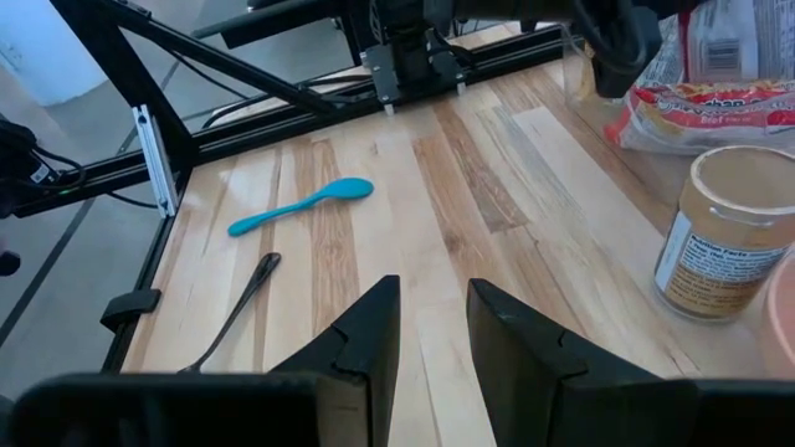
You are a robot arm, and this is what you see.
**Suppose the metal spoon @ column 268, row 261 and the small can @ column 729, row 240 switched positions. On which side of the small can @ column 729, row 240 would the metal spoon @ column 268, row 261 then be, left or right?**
right

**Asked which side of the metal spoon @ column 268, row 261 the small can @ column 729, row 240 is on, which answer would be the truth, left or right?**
right

